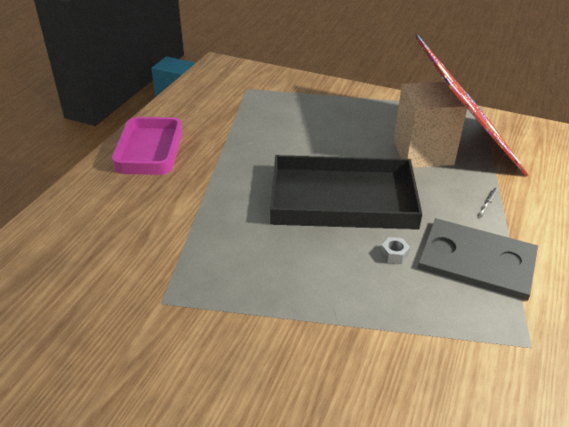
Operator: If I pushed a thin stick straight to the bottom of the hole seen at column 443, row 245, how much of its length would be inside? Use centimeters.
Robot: about 0.7 cm
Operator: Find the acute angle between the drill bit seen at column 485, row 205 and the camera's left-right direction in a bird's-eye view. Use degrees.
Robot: about 59 deg
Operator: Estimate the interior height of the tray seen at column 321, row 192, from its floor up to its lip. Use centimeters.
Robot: about 2.4 cm
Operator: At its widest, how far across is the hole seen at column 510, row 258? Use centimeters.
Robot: about 2.7 cm
